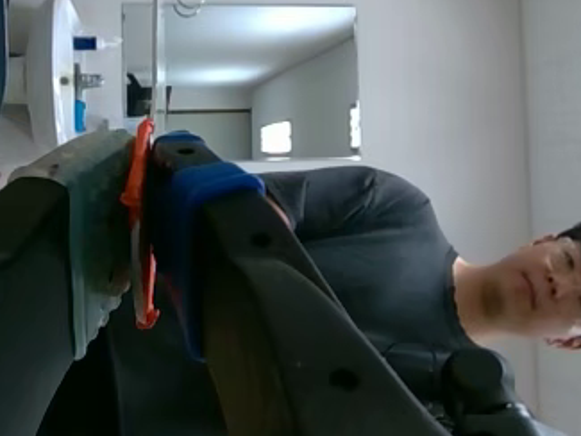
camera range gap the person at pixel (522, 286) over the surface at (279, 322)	1.06 m
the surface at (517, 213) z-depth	3.16 m
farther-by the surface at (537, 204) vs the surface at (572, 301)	2.02 m
